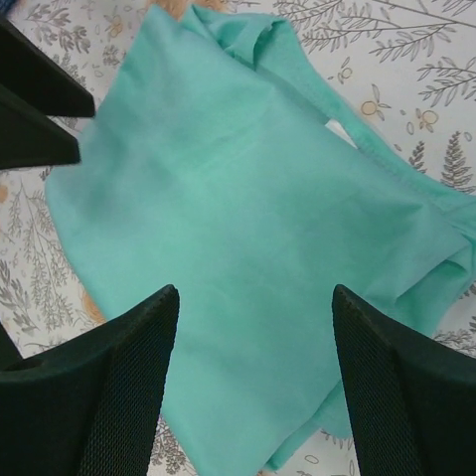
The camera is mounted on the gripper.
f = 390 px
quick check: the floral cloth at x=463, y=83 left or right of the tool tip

right

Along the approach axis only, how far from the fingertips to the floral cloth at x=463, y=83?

11.3 centimetres

